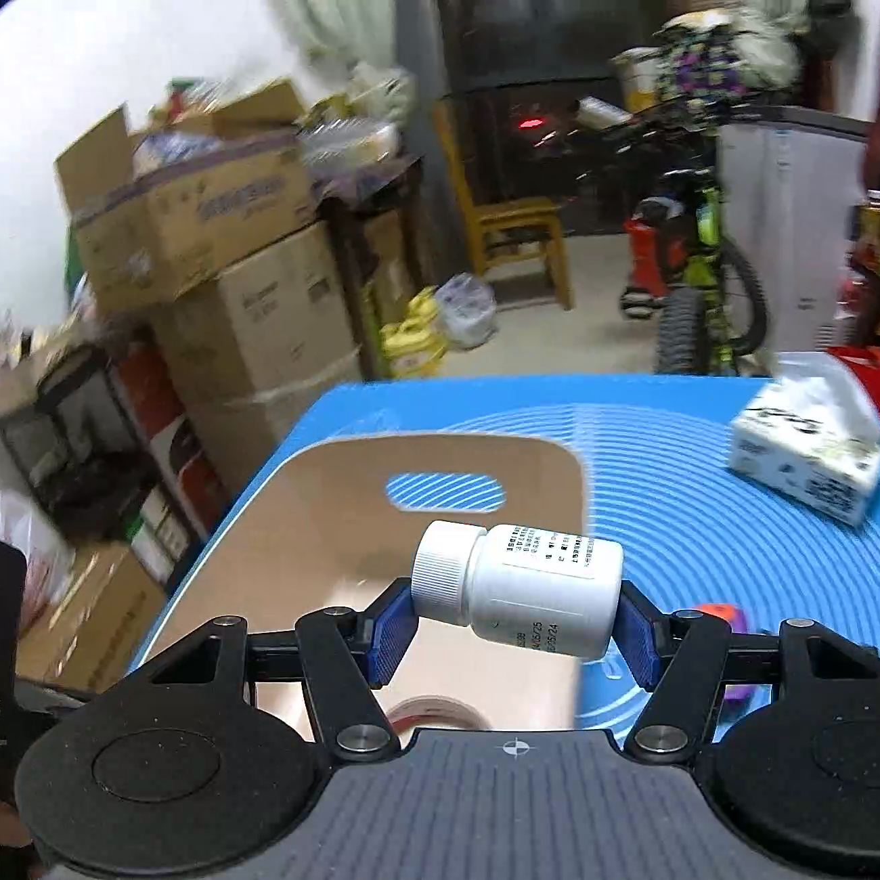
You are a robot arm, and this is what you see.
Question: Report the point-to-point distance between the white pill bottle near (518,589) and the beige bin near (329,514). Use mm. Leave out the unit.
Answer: 254

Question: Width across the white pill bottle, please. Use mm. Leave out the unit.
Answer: 30

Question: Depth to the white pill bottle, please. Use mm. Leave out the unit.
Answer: 118

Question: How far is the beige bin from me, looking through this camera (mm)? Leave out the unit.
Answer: 336

